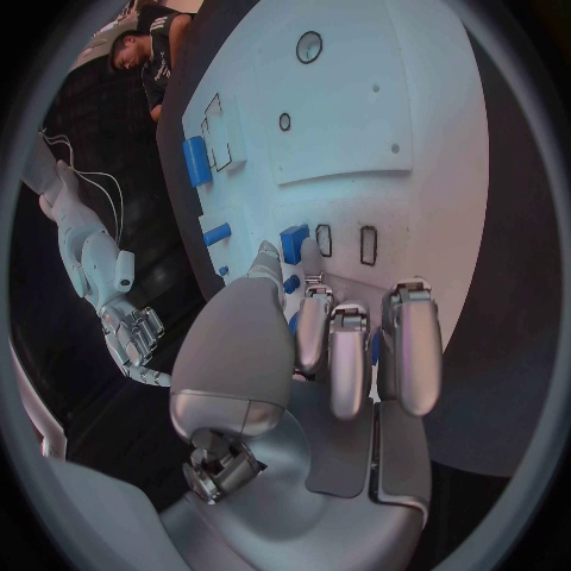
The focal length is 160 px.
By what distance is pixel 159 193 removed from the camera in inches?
27.93

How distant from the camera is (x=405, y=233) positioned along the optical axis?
0.092m

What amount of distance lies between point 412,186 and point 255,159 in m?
0.144

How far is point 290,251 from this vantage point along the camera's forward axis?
13.1 centimetres

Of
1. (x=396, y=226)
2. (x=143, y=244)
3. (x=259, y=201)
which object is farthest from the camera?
(x=143, y=244)

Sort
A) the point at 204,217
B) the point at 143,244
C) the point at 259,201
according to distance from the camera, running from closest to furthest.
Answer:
the point at 259,201 → the point at 204,217 → the point at 143,244

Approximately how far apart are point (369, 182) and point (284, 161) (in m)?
0.070

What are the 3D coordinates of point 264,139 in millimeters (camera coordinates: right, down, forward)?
(-22, -112, 130)

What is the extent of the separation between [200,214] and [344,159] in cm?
29.3

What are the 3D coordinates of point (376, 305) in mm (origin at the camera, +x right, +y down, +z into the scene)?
(77, 13, 129)

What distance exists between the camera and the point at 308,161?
110mm

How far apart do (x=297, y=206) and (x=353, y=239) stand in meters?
0.053

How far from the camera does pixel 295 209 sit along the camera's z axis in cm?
13.8

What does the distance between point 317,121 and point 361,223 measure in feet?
0.223

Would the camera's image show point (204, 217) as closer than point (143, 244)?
Yes

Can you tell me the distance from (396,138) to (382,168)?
0.018 metres

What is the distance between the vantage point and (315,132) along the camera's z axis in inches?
3.82

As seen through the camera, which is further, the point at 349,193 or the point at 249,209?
the point at 249,209

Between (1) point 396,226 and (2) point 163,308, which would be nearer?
(1) point 396,226

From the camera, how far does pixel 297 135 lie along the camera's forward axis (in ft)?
0.347

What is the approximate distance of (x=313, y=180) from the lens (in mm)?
121

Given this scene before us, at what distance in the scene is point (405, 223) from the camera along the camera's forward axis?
8.9cm

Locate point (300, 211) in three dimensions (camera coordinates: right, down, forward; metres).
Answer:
(0.011, -0.053, 0.135)
